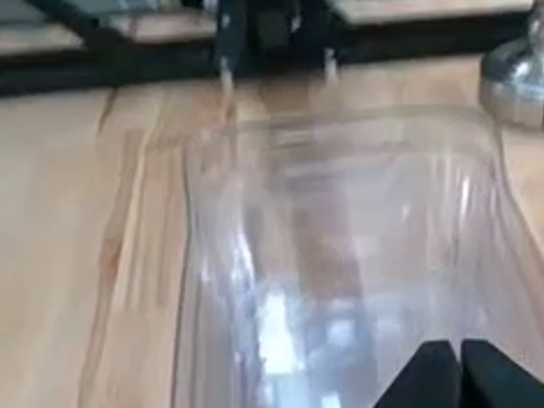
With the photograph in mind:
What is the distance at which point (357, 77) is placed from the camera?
774 millimetres

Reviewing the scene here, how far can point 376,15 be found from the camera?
2.864ft

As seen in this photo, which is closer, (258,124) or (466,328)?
(466,328)

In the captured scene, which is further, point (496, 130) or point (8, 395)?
point (496, 130)

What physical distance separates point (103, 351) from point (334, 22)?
18.19 inches

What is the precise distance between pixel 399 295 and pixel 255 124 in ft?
0.875

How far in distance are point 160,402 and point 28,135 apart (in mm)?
368

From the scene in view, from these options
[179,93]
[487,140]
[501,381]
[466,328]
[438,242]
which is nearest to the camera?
[501,381]

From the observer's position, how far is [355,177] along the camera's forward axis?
633mm

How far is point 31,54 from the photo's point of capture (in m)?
0.854

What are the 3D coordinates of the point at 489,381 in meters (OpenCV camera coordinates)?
(0.026, 0.021, 0.085)

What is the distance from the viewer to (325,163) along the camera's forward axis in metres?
0.652

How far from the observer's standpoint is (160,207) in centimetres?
63.2

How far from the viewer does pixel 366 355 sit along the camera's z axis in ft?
1.559

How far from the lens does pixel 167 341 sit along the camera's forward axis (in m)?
0.509

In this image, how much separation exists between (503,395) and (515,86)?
0.627m

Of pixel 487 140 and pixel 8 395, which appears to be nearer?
pixel 8 395

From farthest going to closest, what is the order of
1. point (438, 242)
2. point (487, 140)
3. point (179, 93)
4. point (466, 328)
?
point (179, 93) → point (487, 140) → point (438, 242) → point (466, 328)

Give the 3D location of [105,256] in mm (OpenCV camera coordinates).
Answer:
(-122, 40, 588)

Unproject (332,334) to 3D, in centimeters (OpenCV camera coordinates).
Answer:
(4.1, 8.7, 49.4)

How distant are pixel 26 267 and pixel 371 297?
0.852 ft

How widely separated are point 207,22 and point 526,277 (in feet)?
1.747

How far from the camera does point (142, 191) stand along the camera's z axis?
0.654 m
